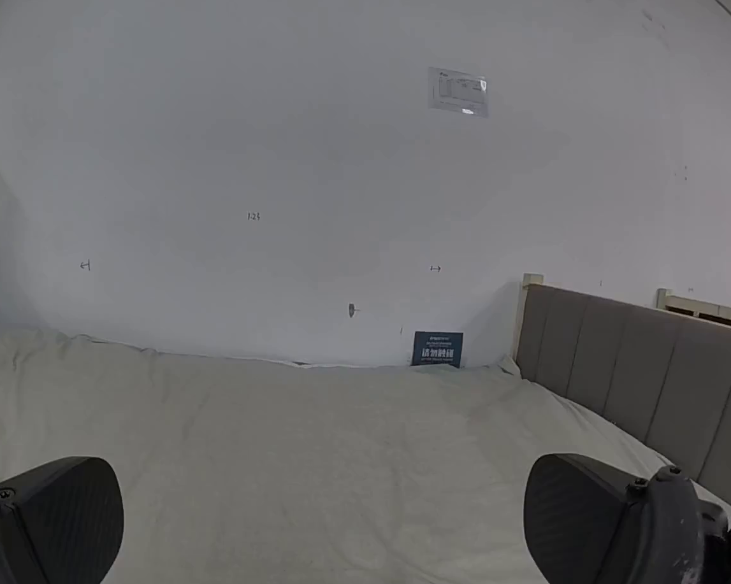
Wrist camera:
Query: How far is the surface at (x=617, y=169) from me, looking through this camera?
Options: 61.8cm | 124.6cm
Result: 124.6cm
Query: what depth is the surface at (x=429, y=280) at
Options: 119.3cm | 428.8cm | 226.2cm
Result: 119.3cm
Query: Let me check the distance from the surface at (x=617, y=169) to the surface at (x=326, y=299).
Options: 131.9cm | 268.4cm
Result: 131.9cm
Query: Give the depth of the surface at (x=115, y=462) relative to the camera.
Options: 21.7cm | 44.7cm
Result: 44.7cm
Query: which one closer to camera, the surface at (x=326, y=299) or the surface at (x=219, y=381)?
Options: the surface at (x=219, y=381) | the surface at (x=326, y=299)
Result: the surface at (x=219, y=381)
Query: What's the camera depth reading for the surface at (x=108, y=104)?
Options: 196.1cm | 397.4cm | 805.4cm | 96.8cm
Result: 96.8cm
